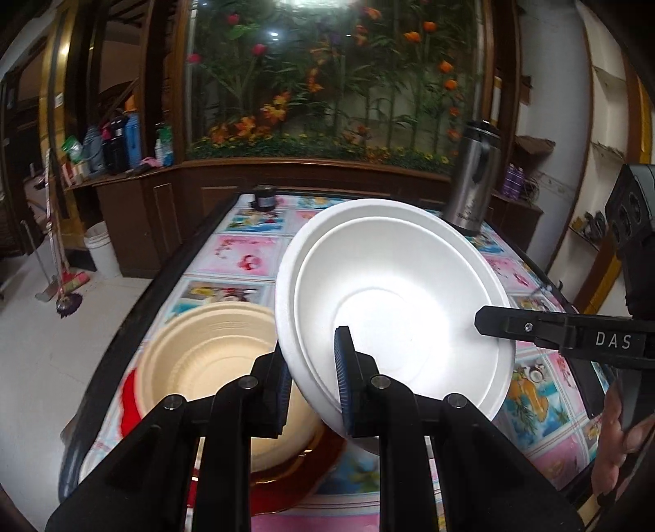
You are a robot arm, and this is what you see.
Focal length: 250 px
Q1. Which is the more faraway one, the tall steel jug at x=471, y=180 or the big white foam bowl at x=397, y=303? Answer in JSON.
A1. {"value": "tall steel jug"}

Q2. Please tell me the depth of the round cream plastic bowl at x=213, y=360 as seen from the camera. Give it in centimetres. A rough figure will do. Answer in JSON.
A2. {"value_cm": 22}

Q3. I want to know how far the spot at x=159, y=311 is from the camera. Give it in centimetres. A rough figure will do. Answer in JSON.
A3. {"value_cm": 31}

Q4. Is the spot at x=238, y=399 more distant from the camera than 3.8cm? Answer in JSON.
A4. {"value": true}

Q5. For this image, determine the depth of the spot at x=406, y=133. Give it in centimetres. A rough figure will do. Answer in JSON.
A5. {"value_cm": 127}

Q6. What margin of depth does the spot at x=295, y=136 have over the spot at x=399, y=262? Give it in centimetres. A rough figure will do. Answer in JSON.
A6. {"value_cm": 113}

